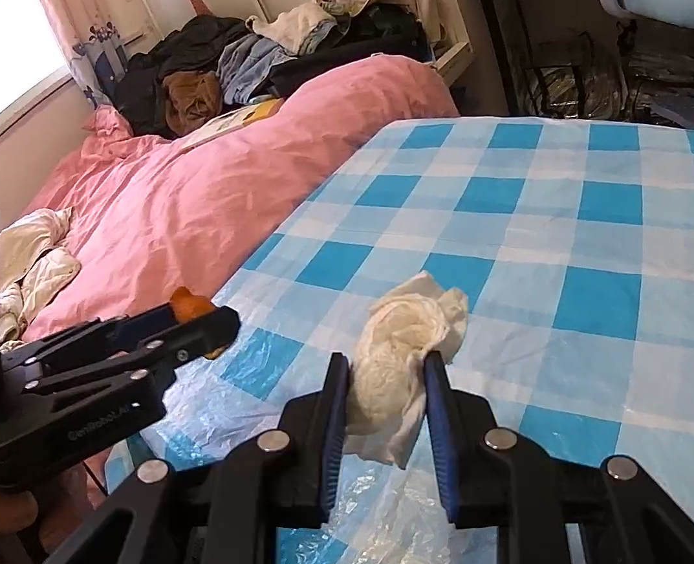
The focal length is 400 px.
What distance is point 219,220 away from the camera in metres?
0.45

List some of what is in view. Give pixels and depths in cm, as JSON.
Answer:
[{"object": "table", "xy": [611, 249], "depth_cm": 24.1}]

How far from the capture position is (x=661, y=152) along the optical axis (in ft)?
0.90

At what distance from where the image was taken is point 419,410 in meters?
0.12

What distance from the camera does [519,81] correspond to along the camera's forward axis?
3.587 feet

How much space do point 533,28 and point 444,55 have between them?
732 mm

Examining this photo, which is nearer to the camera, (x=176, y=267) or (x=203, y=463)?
(x=203, y=463)

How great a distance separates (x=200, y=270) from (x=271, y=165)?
0.574 ft

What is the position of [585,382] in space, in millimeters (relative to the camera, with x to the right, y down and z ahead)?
(131, 58, 189)

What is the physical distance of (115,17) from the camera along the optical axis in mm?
1194

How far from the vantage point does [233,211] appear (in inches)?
17.94

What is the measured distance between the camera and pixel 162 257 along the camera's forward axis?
0.42m

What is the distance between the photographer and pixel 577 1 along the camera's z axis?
3.208ft

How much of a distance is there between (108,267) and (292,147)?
306 millimetres

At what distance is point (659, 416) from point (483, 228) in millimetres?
204

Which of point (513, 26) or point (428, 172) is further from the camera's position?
point (513, 26)

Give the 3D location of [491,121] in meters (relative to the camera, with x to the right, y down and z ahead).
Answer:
(0.172, -0.195, 0.431)

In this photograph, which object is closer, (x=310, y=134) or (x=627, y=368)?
(x=627, y=368)
